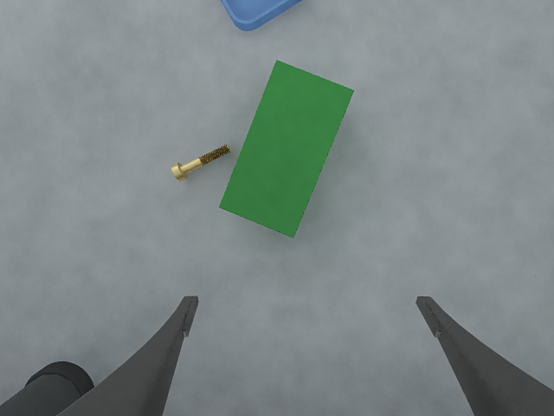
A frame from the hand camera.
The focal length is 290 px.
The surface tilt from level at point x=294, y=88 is 0°.
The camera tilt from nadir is 4°.
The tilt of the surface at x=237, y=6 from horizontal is 0°.
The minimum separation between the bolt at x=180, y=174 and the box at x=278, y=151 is 0.9 inches.
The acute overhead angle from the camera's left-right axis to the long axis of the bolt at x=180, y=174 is 25°.
